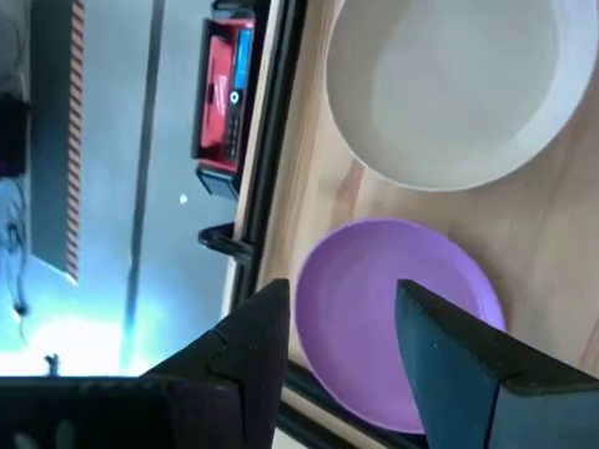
how far till the fingertips are even with the purple plate at column 378, row 251
Tell me briefly.
It's 24.9 cm.

From the jaws, how far left or right is the purple plate at column 378, row 251? Tell me briefly.
It's 5.1 cm right.

